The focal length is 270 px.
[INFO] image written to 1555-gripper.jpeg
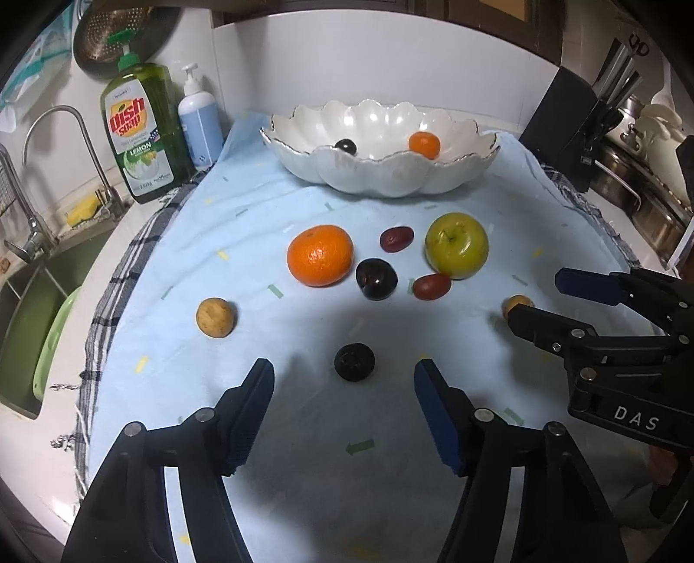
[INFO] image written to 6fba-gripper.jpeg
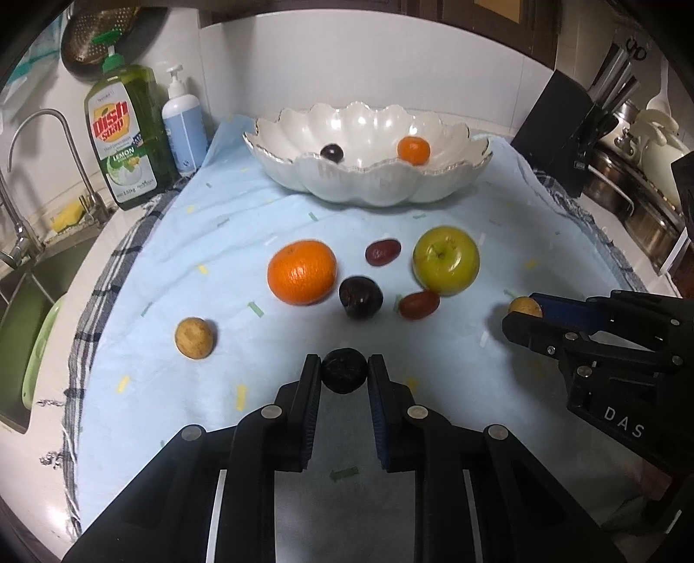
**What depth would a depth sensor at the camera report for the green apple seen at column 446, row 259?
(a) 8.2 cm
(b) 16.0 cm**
b

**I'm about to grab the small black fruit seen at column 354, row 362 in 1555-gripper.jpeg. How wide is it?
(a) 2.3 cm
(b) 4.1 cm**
a

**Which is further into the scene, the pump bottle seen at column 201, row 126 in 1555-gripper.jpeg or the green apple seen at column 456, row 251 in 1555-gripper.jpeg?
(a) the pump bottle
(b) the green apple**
a

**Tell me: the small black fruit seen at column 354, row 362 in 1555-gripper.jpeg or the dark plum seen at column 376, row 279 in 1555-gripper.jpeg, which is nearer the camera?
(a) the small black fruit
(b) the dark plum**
a

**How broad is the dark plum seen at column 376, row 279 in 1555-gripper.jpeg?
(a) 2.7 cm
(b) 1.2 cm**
a

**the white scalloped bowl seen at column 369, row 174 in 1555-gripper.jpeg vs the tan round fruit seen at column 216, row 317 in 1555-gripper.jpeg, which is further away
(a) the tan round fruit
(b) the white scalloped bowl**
b

